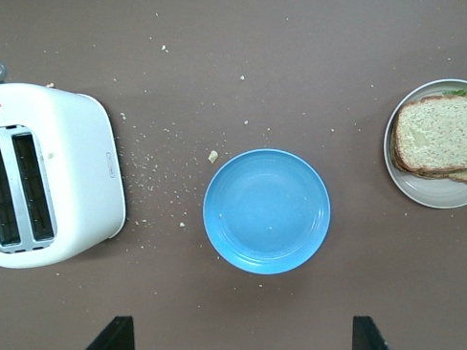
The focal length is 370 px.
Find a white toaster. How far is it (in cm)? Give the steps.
Location: (40, 170)
Opposite edges: (22, 83), (56, 261)
Span in the image = √((56 − 22)² + (261 − 83)²) = 181 px
True span ≈ 21.2 cm
Distance from the camera = focal length × true span / span in the image = 370 × 21.2 / 181 = 43.3 cm
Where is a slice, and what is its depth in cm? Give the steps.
Location: (442, 132)
Opposite edges: (440, 96), (448, 171)
Span in the image = √((448 − 440)² + (171 − 96)²) = 75 px
True span ≈ 10.7 cm
Distance from the camera = focal length × true span / span in the image = 370 × 10.7 / 75 = 52.8 cm
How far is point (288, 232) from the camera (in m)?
0.597
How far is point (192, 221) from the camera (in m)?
0.603
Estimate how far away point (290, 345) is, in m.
0.624
